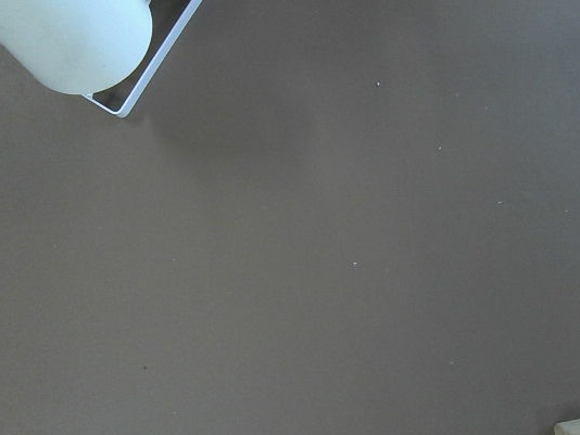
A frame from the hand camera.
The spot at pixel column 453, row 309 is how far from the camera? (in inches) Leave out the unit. 14.7
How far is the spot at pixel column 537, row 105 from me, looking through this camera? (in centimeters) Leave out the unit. 37.3
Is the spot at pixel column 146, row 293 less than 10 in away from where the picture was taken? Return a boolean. false
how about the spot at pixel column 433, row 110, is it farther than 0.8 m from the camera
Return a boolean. false
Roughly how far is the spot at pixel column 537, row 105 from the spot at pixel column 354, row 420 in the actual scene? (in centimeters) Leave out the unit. 27.2
